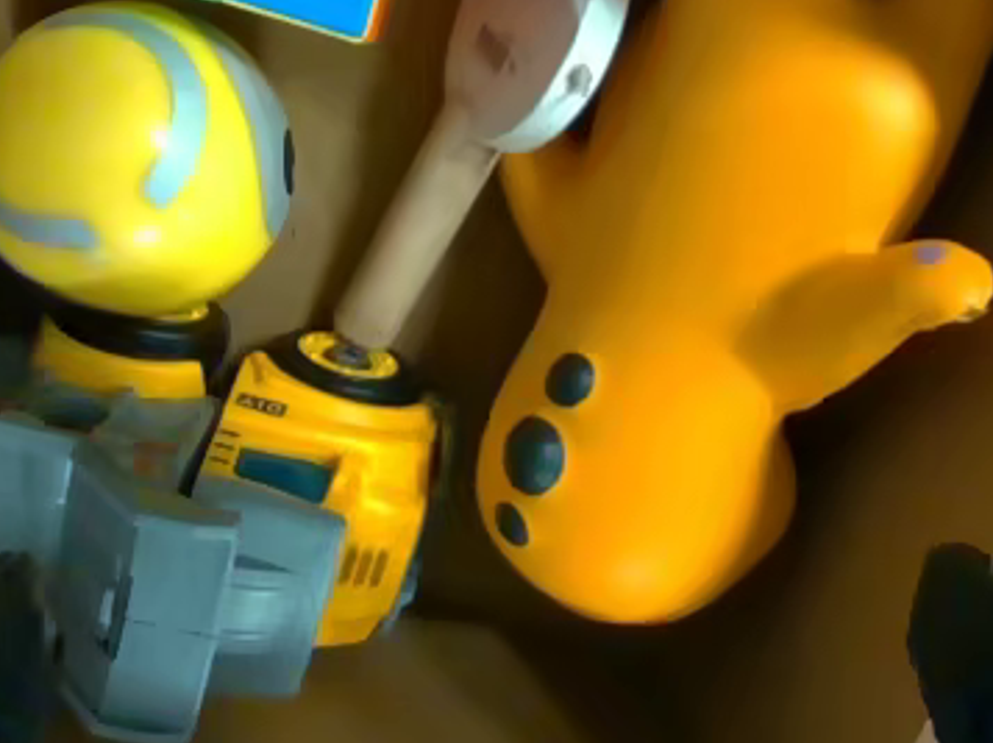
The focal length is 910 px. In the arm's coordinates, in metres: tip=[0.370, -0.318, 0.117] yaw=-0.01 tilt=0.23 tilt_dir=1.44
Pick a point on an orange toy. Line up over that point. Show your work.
Orange toy: pixel (707, 221)
Going straight down, the gripper lands at: (475, 301)
Gap right in the picture ≈ 0.038 m
Gap up in the picture ≈ 0.029 m
Picture right, in the arm's axes = (cos(yaw), sin(yaw)) = (cos(-0.01), sin(-0.01)) = (1.000, -0.010)
Picture up, in the arm's axes = (-sin(yaw), cos(yaw)) = (0.010, 1.000)
Move = gap right × picture right + gap up × picture up = 0.038 × (1.000, -0.010) + 0.029 × (0.010, 1.000) = (0.038, 0.029) m
Target = tip + move = (0.370, -0.318) + (0.038, 0.029) = (0.408, -0.289) m
Distance to move = √(0.038² + 0.029²) = 0.048 m
Lined up already (within 0.02 m)? 0.048 ≥ 0.02, so no
